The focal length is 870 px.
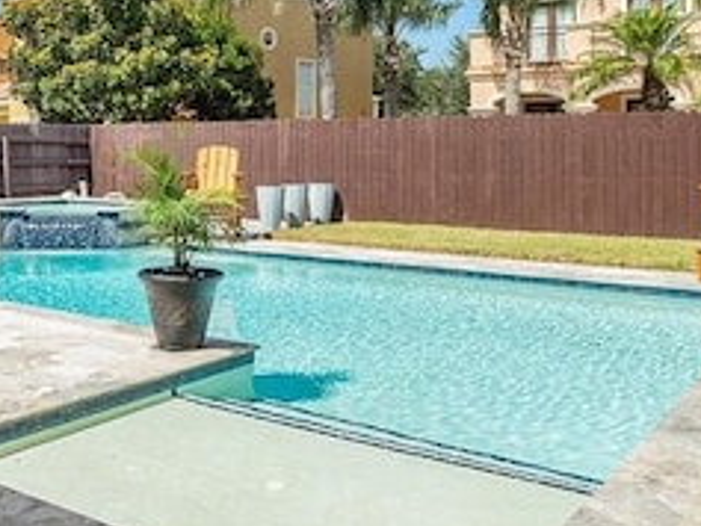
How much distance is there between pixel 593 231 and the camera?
14.5 meters

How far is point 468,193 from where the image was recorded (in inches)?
605

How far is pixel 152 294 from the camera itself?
19.5ft

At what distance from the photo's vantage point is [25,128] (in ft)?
59.5

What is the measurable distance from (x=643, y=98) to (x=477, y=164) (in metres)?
7.47

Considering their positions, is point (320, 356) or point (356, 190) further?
point (356, 190)

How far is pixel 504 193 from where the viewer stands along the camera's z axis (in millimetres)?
15069

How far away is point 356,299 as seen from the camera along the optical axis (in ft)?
33.5

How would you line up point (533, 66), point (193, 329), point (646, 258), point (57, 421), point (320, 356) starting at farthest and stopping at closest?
point (533, 66), point (646, 258), point (320, 356), point (193, 329), point (57, 421)

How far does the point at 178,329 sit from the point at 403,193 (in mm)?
10308

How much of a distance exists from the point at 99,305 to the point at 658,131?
29.2 feet

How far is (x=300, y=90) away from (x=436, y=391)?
23514 millimetres

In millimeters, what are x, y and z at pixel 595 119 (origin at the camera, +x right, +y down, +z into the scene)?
(3742, -2308, 14279)

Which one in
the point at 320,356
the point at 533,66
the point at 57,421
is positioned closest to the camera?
the point at 57,421

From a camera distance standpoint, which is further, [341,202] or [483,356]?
[341,202]

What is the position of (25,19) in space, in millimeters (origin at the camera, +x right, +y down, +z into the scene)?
(-8772, -6567, 21956)

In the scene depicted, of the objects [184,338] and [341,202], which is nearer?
[184,338]

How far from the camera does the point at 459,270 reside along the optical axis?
11.8 meters

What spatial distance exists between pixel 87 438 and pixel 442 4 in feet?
56.4

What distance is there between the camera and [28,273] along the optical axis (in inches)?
457

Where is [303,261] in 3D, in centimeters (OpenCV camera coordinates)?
(-72, -5, 1258)

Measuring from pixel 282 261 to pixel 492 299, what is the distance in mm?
3508

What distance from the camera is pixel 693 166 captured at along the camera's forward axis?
13697mm
